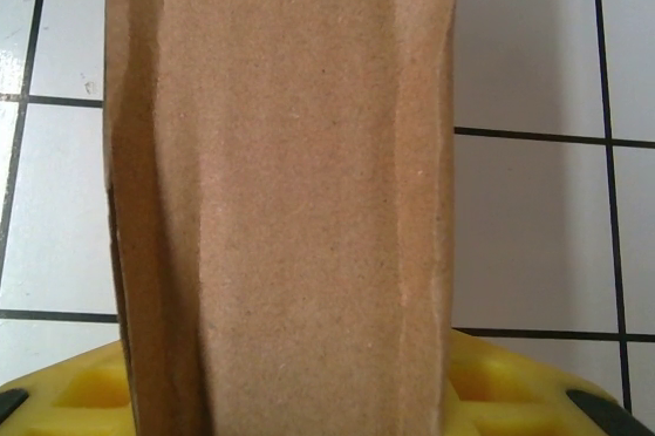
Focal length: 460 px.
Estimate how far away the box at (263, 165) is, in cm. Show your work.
True size ≈ 4.5 cm
Opposite edges: (107, 165), (452, 165)
Size in pixels = 452 - 107 = 345 px
Distance = focal length × true size / size in pixels = 460 × 4.5 / 345 = 6.0 cm
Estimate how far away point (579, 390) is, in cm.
6.1
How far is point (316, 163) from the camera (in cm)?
6.5
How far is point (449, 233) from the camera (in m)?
0.060
